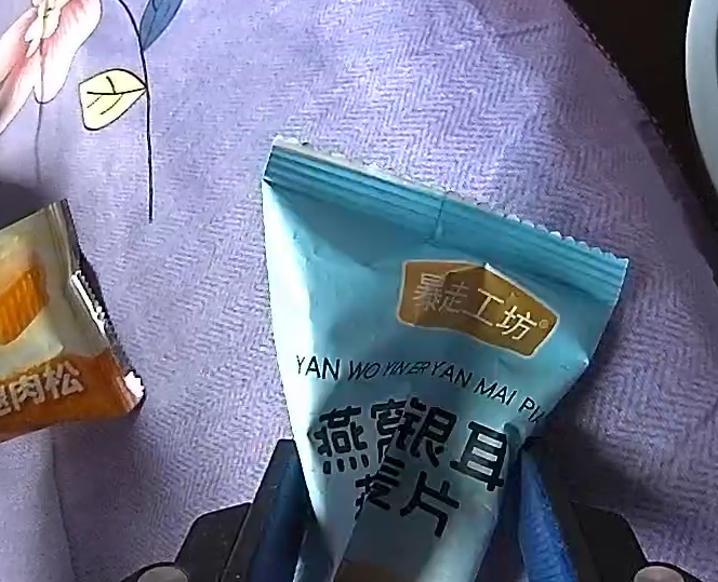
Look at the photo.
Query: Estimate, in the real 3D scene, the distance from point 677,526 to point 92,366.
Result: 6.5 in
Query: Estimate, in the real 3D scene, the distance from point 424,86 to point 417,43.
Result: 0.6 in
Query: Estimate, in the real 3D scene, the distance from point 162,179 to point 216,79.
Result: 1.6 in
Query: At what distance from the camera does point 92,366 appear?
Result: 7.6 in
